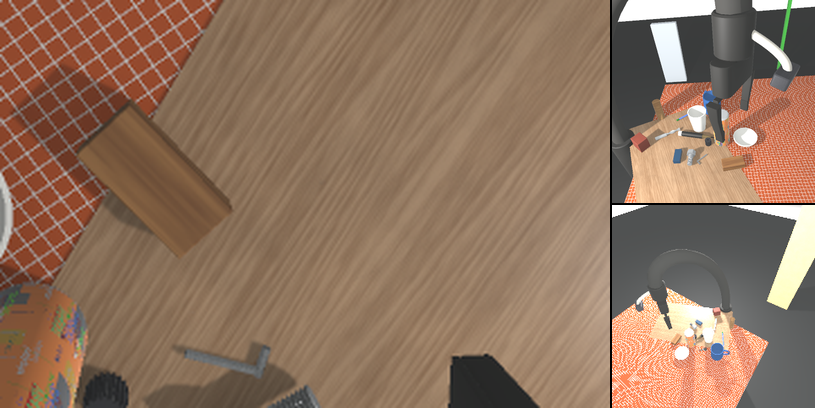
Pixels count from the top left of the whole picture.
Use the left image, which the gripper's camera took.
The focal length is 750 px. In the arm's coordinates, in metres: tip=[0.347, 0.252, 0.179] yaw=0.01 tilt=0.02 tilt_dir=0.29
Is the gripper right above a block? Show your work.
Block: pixel (154, 179)
Going straight down, the gripper lands at: (179, 168)
Gap right in the image ≈ -0.011 m
Gap up in the image ≈ -0.005 m
Image right, in the arm's axes = (cos(yaw), sin(yaw)) = (cos(0.01), sin(0.01)) = (1.000, 0.010)
Image up, in the arm's axes = (-sin(yaw), cos(yaw)) = (-0.010, 1.000)
Move = gap right × image right + gap up × image up = -0.011 × (1.000, 0.010) + (-0.005) × (-0.010, 1.000) = (-0.011, -0.005) m
New position = tip + move = (0.347, 0.252) + (-0.011, -0.005) = (0.336, 0.247) m
Length of the move = √((-0.011)² + (-0.005)²) = 0.012 m
Lined up (within 0.02 m)? 0.012 < 0.02, so yes
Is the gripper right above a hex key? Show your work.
Hex key: pixel (232, 364)
Going straight down, the gripper lands at: (179, 168)
Gap right in the image ≈ 0.025 m
Gap up in the image ≈ -0.106 m
Image right, in the arm's axes = (cos(yaw), sin(yaw)) = (cos(0.01), sin(0.01)) = (1.000, 0.010)
Image up, in the arm's axes = (-sin(yaw), cos(yaw)) = (-0.010, 1.000)
Move = gap right × image right + gap up × image up = 0.025 × (1.000, 0.010) + (-0.106) × (-0.010, 1.000) = (0.026, -0.106) m
New position = tip + move = (0.347, 0.252) + (0.026, -0.106) = (0.373, 0.146) m
Length of the move = √(0.026² + (-0.106)²) = 0.109 m
Lined up (within 0.02 m)? 0.109 ≥ 0.02, so no
